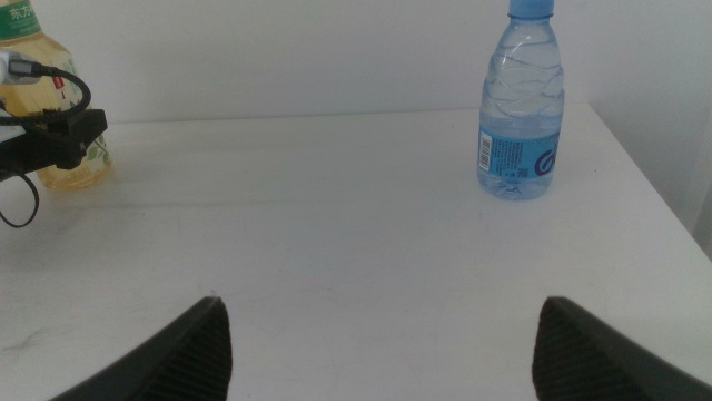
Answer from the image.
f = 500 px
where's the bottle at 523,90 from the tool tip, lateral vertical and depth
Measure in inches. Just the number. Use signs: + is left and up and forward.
(-4.9, +0.7, +11.8)

